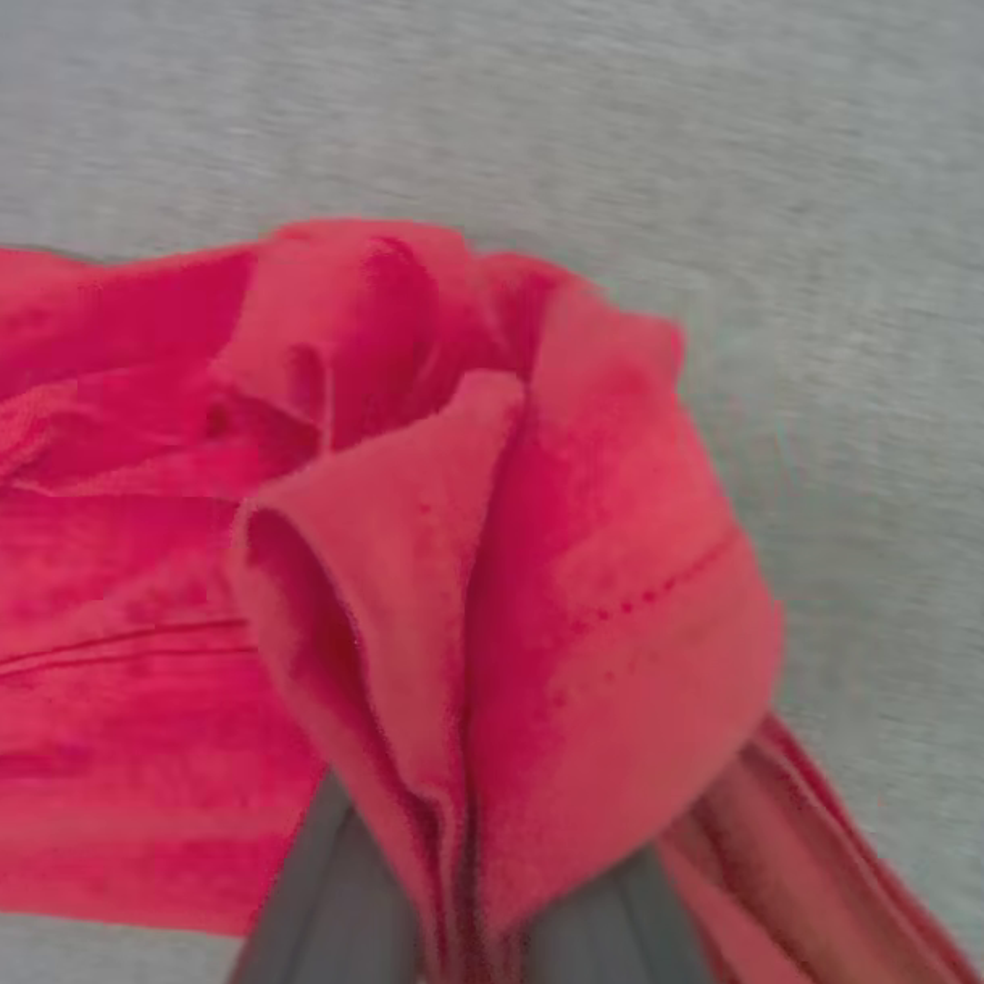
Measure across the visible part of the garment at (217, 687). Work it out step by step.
Real size ≈ 12.9 cm
Endpoints: (204, 928), (243, 245)
Size in pixels = √((243 − 204)² + (928 − 245)²) = 684 px
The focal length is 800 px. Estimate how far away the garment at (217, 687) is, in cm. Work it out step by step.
Distance from the camera = focal length × real size / size in pixels = 800 × 12.9 / 684 = 15.1 cm
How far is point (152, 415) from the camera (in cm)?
15.2
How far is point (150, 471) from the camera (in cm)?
15.2
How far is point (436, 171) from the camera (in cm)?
16.9
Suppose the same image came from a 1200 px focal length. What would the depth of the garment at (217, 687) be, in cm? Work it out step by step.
Distance from the camera = focal length × real size / size in pixels = 1200 × 12.9 / 684 = 22.6 cm
